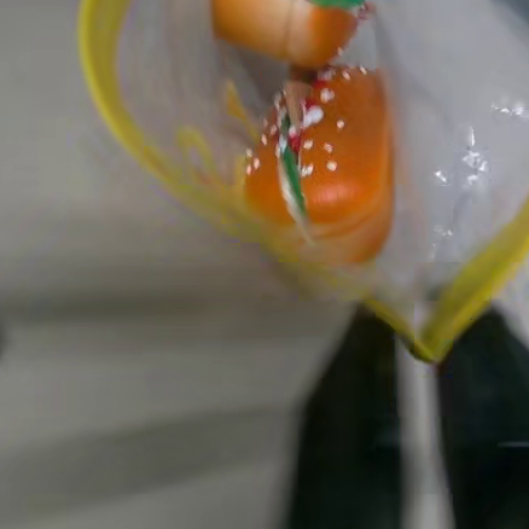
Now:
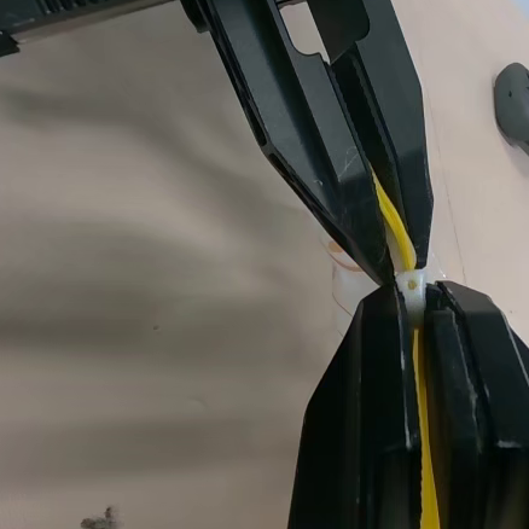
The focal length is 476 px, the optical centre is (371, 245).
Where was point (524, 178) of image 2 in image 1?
[516, 40]
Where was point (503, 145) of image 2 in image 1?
[487, 4]
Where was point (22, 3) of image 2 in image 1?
out of view
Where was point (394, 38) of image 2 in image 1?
out of view
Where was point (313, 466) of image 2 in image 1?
on the gripper
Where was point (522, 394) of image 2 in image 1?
on the gripper
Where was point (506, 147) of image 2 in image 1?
[491, 7]
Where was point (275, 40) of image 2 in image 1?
moved
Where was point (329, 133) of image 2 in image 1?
out of view
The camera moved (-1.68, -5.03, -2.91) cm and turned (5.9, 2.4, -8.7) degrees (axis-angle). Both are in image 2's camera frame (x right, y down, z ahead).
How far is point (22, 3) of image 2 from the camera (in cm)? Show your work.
Same point in image 1: out of view, so can't triangulate
Depth by eye: about 9.5 cm
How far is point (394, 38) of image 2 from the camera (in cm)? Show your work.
Same point in image 1: out of view, so can't triangulate
Depth by eye: about 10.2 cm
